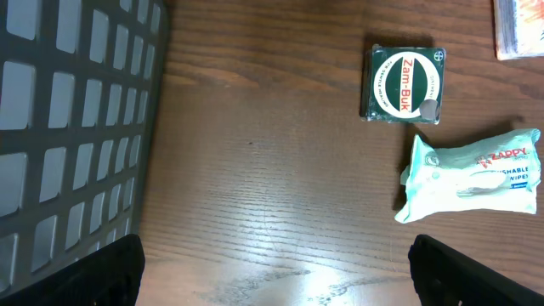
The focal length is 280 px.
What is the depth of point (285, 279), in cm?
28.4
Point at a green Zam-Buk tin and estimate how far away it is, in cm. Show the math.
Location: (403, 82)
Edge pixels: (401, 120), (404, 47)
Size in the image = √((404 − 401)² + (120 − 47)²) = 73 px
Physical size ≈ 6.1 cm
Distance from the camera = focal length × physical size ÷ size in the image = 280 × 6.1 ÷ 73 = 23.4 cm
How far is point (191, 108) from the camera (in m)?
0.271
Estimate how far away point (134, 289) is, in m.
0.094
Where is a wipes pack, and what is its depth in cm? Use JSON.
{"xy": [480, 175], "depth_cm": 22.4}
